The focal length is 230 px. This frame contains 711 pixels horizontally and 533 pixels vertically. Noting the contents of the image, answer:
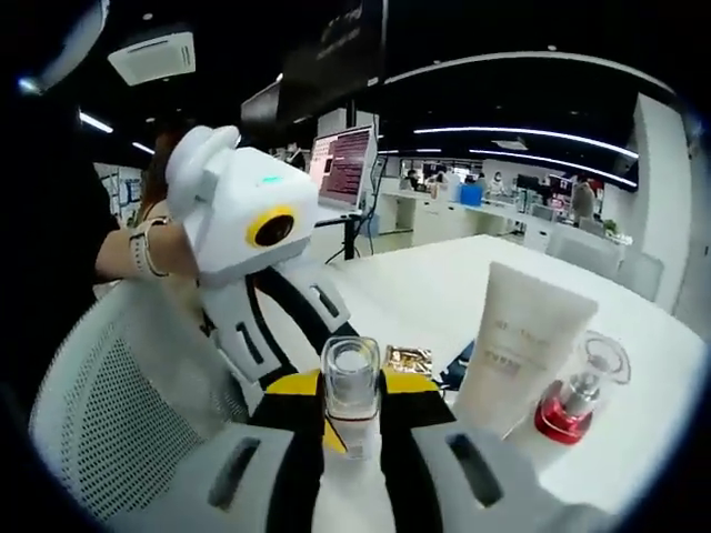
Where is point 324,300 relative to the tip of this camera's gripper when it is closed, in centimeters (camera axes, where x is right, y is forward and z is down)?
(-3.0, 3.0, -3.2)

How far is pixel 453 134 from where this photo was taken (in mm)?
4391

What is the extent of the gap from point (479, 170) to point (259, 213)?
18.787ft

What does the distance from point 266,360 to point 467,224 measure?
9.249 feet

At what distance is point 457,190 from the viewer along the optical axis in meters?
2.671

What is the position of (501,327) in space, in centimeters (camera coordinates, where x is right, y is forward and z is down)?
(7.2, 9.4, 3.0)

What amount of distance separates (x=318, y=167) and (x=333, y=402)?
2.536ft

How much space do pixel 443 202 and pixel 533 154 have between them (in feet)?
11.268

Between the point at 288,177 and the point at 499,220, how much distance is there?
3.666m

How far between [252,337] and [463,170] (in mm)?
5700

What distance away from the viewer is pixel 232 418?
188 millimetres

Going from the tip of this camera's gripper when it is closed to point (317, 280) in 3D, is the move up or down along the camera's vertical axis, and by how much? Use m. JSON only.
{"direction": "up", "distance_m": 0.045}

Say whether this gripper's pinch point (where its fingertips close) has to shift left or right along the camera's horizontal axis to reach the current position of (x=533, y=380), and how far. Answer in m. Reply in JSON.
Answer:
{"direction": "right", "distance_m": 0.077}

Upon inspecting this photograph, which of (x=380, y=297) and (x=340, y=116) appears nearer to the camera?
(x=380, y=297)

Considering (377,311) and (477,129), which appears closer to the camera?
(377,311)

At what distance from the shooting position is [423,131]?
4441 mm

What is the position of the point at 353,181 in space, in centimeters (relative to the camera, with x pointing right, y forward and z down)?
(0.3, 59.2, -22.2)

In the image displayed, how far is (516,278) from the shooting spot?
0.089 metres

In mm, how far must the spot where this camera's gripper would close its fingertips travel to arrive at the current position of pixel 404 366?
173

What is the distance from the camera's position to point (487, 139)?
159.88 inches

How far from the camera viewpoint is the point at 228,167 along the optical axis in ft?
0.310

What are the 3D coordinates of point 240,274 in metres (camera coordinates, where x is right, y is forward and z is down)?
(-0.065, 0.124, 0.005)

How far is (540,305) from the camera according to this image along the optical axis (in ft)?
0.258

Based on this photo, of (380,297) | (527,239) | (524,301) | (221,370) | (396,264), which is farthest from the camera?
(527,239)

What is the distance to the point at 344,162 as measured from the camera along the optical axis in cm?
62.5

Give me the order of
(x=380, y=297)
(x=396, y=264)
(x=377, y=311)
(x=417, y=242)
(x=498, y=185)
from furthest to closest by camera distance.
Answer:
1. (x=498, y=185)
2. (x=417, y=242)
3. (x=396, y=264)
4. (x=380, y=297)
5. (x=377, y=311)

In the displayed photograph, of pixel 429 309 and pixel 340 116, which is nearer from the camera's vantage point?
pixel 429 309
